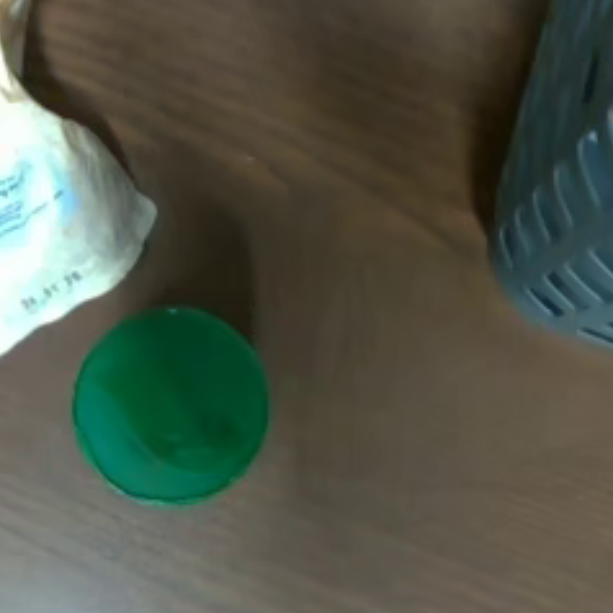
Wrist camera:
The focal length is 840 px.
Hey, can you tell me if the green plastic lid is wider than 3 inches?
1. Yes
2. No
2. No
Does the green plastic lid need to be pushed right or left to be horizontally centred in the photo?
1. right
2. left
1. right
